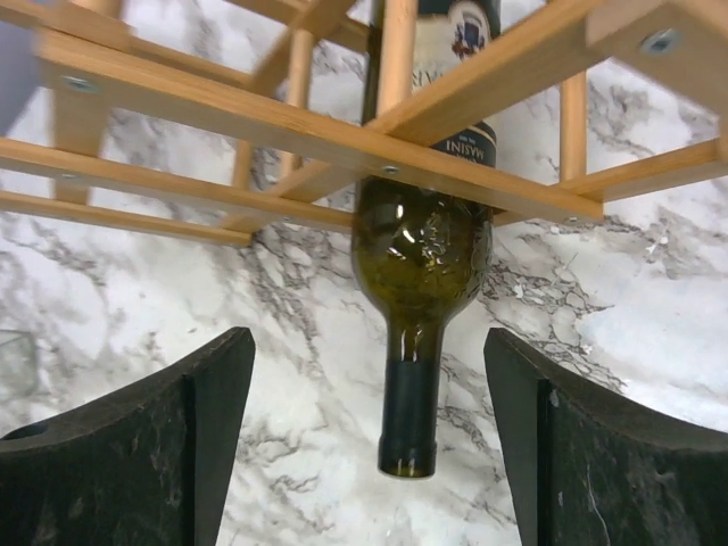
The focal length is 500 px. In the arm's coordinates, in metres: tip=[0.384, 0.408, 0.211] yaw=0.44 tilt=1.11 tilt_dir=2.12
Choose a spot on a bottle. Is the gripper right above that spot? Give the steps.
Bottle: pixel (420, 230)
Where the gripper would land: (422, 358)
Offset right in the picture ~ 0.004 m
Offset up in the picture ~ 0.060 m
Picture right, in the arm's axes = (cos(yaw), sin(yaw)) = (cos(0.44), sin(0.44)) = (0.905, 0.426)
Picture up, in the arm's axes = (-sin(yaw), cos(yaw)) = (-0.426, 0.905)
Move = offset right * picture right + offset up * picture up = 0.004 * (0.905, 0.426) + 0.060 * (-0.426, 0.905) = (-0.022, 0.056) m
Goal = tip + move = (0.384, 0.408) + (-0.022, 0.056) = (0.362, 0.464) m
Length of the move = sqrt((-0.022)**2 + 0.056**2) = 0.060 m
Lined up (within 0.02 m)? 0.060 >= 0.02, so no
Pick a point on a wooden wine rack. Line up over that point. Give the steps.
Wooden wine rack: pixel (705, 44)
Where the gripper would land: (422, 358)
Offset right in the picture ~ 0.085 m
Offset up in the picture ~ 0.057 m
Picture right, in the arm's axes = (cos(yaw), sin(yaw)) = (cos(0.44), sin(0.44)) = (0.905, 0.426)
Picture up, in the arm's axes = (-sin(yaw), cos(yaw)) = (-0.426, 0.905)
Move = offset right * picture right + offset up * picture up = 0.085 * (0.905, 0.426) + 0.057 * (-0.426, 0.905) = (0.053, 0.088) m
Goal = tip + move = (0.384, 0.408) + (0.053, 0.088) = (0.437, 0.496) m
Length of the move = sqrt(0.053**2 + 0.088**2) = 0.103 m
Lined up already (within 0.02 m)? 0.103 >= 0.02, so no
